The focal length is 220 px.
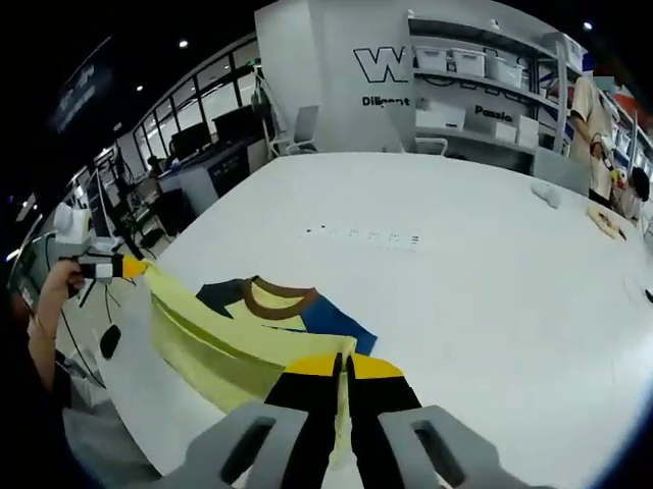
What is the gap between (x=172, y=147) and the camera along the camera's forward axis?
1.794m

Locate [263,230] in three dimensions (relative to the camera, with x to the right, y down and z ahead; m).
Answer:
(-0.181, -0.060, 0.501)

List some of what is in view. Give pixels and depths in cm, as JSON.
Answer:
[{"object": "brown collar", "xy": [272, 295], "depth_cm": 34.1}]

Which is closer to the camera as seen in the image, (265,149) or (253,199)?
(253,199)

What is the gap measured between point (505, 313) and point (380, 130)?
95.31 inches

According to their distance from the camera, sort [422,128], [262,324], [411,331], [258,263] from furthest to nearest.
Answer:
[422,128]
[258,263]
[262,324]
[411,331]

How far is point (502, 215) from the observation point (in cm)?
43.1

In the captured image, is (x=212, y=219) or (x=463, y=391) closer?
(x=463, y=391)

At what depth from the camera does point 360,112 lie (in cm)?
204.8

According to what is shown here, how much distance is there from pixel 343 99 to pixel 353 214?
223.8 cm

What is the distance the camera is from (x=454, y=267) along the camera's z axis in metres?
0.339

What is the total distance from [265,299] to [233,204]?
46.8 centimetres

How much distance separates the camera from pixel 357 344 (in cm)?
26.2

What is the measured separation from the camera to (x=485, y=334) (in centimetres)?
23.9

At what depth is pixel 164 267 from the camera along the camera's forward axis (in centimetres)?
45.8

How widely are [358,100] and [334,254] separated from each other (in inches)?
92.18

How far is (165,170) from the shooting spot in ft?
6.399

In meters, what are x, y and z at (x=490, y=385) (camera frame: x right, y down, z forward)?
(0.193, 0.166, 0.184)
